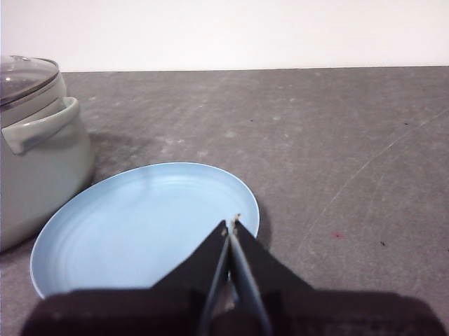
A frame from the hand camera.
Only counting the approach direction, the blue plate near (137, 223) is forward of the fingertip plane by 16.6 cm.
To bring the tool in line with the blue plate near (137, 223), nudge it left.
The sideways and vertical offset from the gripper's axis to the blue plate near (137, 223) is 9.4 cm left and 9.9 cm down.
